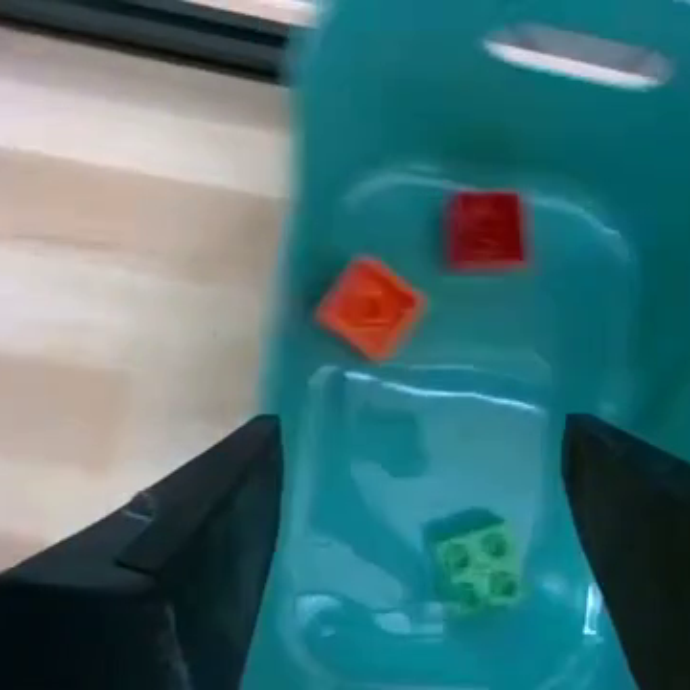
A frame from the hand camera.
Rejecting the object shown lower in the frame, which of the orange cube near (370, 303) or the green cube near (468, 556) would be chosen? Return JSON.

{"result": "the orange cube"}

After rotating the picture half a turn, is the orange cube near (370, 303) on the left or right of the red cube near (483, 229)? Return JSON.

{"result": "right"}

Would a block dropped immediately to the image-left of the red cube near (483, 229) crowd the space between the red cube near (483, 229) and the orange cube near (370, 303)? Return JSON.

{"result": "yes"}

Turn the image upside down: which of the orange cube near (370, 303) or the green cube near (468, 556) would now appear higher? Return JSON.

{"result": "the green cube"}

